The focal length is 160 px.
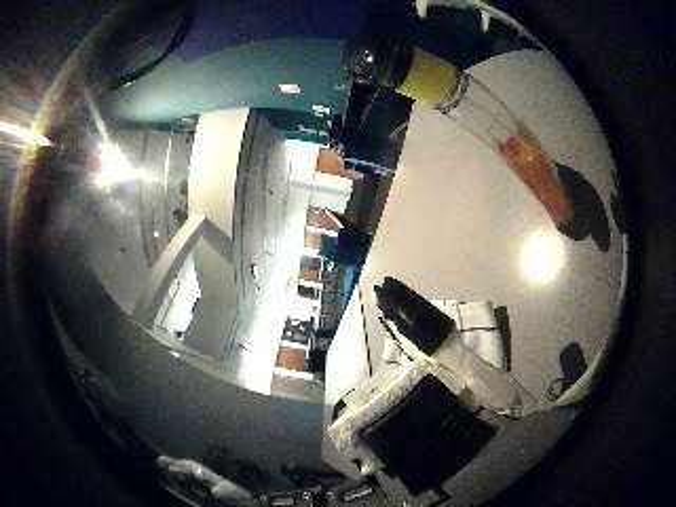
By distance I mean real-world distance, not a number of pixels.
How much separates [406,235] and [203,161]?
4428 millimetres

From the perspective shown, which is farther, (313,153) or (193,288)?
(313,153)

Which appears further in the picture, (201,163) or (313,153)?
(313,153)

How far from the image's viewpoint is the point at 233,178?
292.0cm

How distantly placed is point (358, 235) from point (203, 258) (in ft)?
13.286

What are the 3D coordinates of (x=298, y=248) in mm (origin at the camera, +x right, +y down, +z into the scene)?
(-1361, -44, 5935)

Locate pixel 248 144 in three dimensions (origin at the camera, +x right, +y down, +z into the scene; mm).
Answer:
(-1977, -2388, 2936)

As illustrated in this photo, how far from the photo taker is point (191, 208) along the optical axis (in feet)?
10.210

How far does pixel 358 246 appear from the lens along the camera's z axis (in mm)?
1895

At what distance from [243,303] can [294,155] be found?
16.655ft

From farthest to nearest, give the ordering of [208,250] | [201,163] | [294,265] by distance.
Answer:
[294,265] > [208,250] > [201,163]

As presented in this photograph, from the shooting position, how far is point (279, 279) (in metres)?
6.133

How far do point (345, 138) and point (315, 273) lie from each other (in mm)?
4977

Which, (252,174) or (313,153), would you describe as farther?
(313,153)

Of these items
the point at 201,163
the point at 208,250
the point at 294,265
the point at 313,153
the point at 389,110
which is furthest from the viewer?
the point at 294,265

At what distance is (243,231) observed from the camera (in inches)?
148.21

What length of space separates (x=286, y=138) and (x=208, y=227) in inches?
139.07

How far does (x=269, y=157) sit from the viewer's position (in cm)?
388.2

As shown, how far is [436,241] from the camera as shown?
0.955ft

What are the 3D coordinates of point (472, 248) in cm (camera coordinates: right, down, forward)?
(20.9, -0.2, 19.6)

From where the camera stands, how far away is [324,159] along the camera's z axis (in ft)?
15.882

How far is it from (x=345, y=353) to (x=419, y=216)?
2.376 feet

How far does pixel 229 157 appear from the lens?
274.2 centimetres
